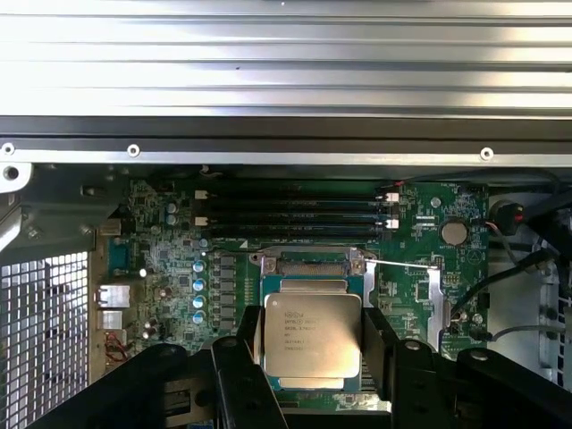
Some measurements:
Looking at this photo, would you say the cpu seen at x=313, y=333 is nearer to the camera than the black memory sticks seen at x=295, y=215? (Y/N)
Y

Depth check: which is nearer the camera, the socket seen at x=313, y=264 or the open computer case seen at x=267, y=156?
the open computer case

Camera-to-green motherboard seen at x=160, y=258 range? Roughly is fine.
29 cm

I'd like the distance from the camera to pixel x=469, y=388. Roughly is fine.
9 cm

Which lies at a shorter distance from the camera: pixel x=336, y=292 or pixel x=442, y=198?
pixel x=336, y=292

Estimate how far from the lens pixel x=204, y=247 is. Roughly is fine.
28 cm

